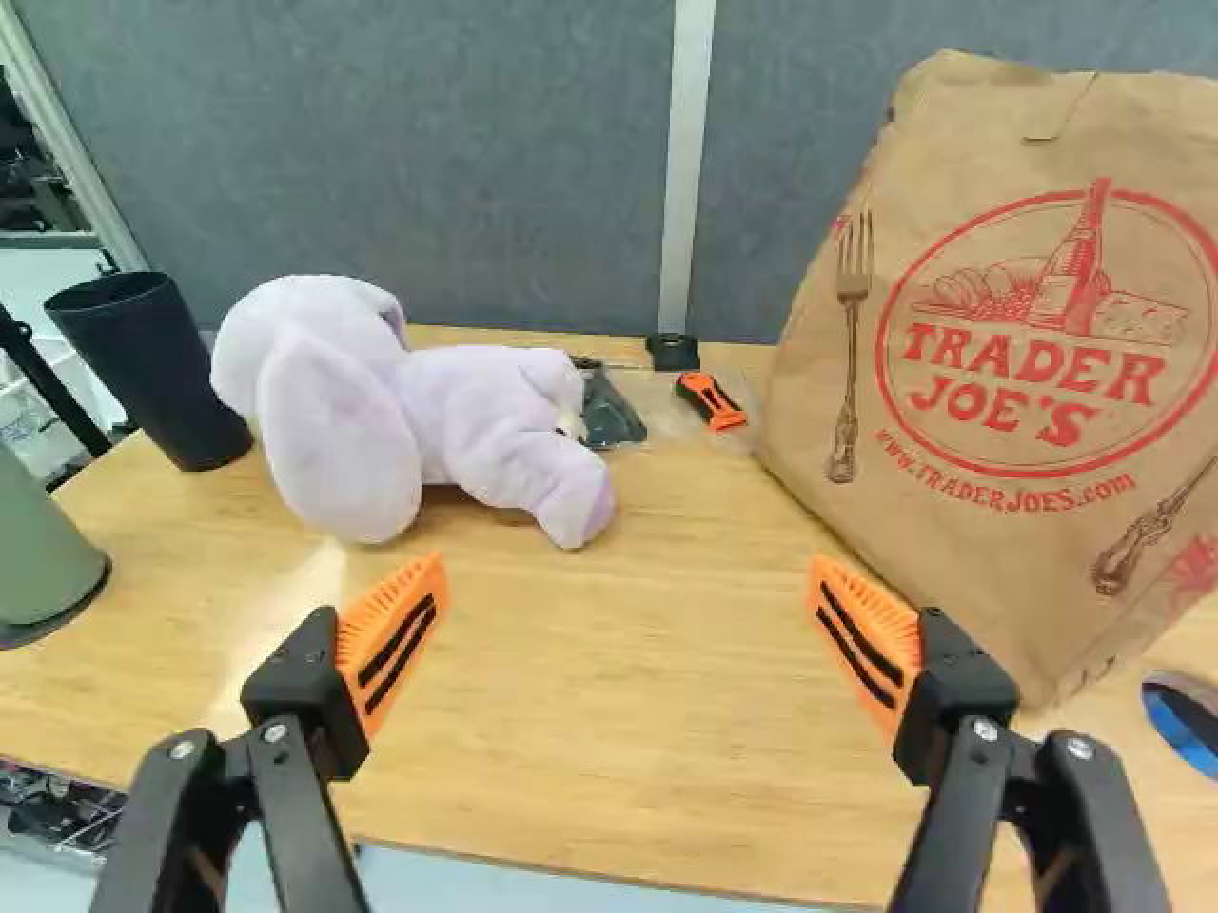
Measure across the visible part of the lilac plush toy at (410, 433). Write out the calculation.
True span ≈ 15.9 cm
Edge pixels: (373, 541), (441, 349)
Span in pixels = √((441 − 373)² + (541 − 349)²) = 204 px
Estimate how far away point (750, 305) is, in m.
0.661
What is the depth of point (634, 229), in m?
0.620
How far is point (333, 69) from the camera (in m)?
0.547
